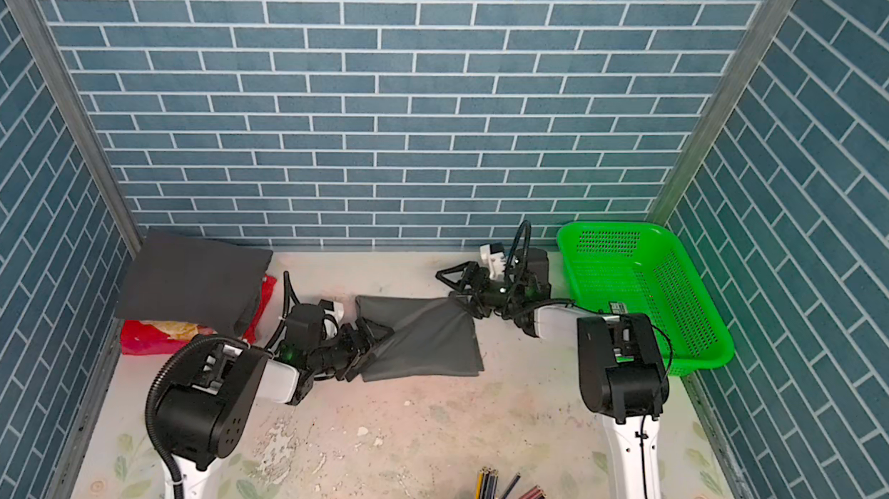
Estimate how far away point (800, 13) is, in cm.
82.7
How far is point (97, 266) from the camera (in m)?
1.090
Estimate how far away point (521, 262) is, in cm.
94.5
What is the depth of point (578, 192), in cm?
115.3
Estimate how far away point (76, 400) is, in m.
1.023
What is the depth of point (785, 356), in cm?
84.3
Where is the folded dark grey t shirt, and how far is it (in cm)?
(178, 276), 100.6 cm
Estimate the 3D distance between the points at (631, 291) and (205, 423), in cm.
97.1
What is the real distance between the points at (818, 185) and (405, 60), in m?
0.667
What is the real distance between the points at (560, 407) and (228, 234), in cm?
81.4
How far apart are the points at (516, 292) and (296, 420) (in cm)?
46.5
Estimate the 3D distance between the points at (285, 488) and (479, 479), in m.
0.338
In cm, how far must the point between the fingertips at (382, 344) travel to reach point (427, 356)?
9.2
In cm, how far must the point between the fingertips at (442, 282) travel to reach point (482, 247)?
11.1
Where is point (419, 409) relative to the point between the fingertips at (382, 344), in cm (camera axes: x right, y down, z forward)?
6.8, 11.8, -3.4
